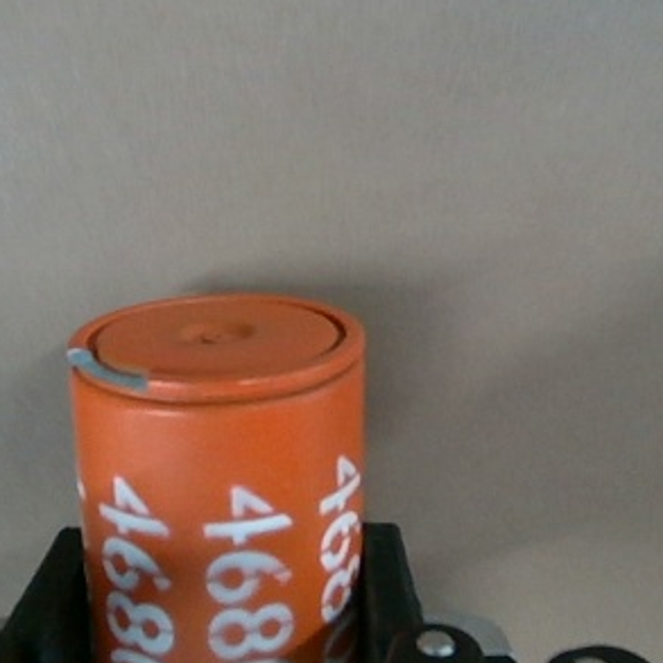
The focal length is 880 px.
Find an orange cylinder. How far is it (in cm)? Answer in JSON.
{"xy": [216, 403], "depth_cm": 11.4}
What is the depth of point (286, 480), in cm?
11.9
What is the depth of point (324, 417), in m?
0.12
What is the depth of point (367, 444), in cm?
16.7
